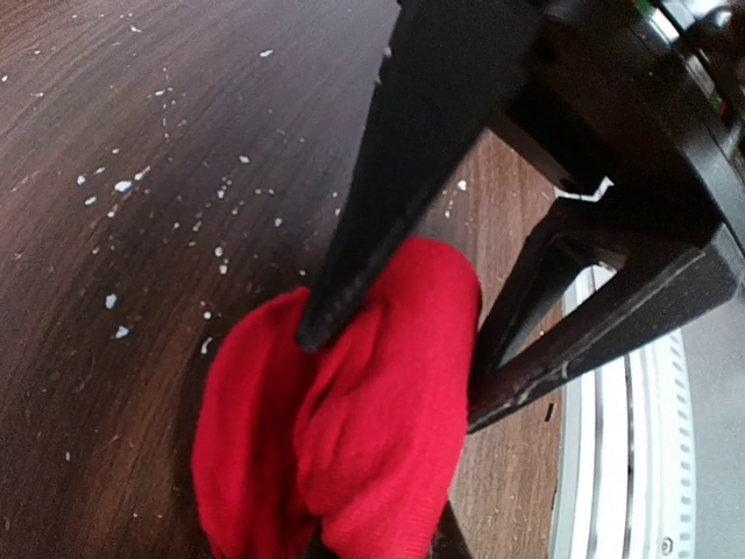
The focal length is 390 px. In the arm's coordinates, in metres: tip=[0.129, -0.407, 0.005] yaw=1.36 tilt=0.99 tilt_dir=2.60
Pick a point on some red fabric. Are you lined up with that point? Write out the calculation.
Red fabric: pixel (340, 439)
Spot straight below the gripper: (386, 490)
Error right in the image ≈ -0.024 m
Error up in the image ≈ 0.010 m
Image right, in the arm's axes = (cos(yaw), sin(yaw)) = (cos(1.36), sin(1.36)) = (0.209, 0.978)
Image up, in the arm's axes = (-sin(yaw), cos(yaw)) = (-0.978, 0.209)
Move = error right × image right + error up × image up = -0.024 × (0.209, 0.978) + 0.010 × (-0.978, 0.209) = (-0.015, -0.021) m
Target = tip + move = (0.129, -0.407) + (-0.015, -0.021) = (0.114, -0.428) m
Length of the move = √((-0.015)² + (-0.021)²) = 0.026 m
Lined up (within 0.02 m)? 0.026 ≥ 0.02, so no
